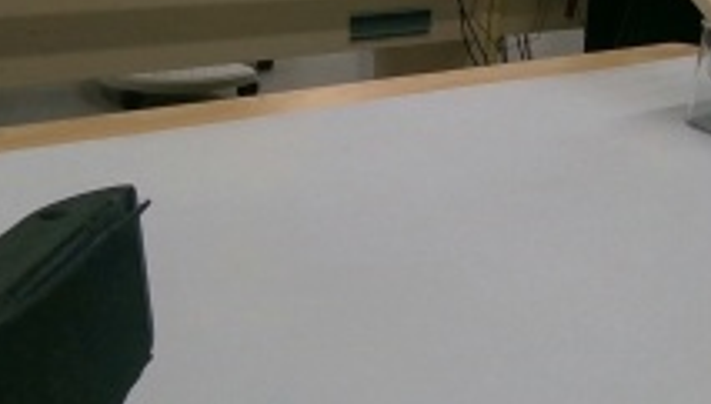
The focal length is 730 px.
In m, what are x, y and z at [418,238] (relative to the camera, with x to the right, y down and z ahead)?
(0.031, 0.017, 0.347)

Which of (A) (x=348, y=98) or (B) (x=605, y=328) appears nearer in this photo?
(B) (x=605, y=328)

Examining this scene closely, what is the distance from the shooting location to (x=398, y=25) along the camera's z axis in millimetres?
1683

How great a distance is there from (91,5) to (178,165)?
3.656 feet

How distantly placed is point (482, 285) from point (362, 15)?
1401 mm

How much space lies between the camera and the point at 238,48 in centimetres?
156.0

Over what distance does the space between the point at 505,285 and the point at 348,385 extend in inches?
3.60

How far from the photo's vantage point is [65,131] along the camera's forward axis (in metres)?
0.507

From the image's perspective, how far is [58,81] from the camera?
1451 mm

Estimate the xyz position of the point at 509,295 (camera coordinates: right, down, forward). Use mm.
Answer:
(66, 40, 306)

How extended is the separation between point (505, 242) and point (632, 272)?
0.060 meters

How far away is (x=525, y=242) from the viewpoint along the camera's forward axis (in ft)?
1.132

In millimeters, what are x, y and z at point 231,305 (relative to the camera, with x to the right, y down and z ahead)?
(-49, 41, 300)

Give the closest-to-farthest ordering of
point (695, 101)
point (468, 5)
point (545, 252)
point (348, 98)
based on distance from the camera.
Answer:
point (545, 252)
point (695, 101)
point (348, 98)
point (468, 5)

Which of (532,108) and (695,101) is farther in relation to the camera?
(532,108)

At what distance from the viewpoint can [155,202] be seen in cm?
38.0

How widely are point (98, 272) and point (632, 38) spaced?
159.6 cm

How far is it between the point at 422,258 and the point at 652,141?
0.219 metres

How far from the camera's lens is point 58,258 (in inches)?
2.98

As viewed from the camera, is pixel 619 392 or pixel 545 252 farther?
pixel 545 252

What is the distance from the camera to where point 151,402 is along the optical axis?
0.252 meters

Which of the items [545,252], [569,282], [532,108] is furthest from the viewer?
[532,108]

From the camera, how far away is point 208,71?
215.7 centimetres
